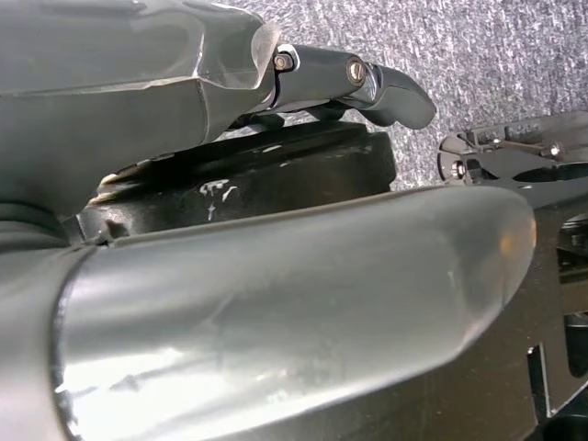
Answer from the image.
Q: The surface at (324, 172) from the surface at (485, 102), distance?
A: 657mm
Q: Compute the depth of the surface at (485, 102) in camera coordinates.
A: 661mm
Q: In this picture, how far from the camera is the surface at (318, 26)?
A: 847mm
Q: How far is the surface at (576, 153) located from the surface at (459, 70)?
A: 243mm
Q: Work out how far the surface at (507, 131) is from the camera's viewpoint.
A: 629mm
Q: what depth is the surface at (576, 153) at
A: 566mm
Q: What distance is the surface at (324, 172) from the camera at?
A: 122mm
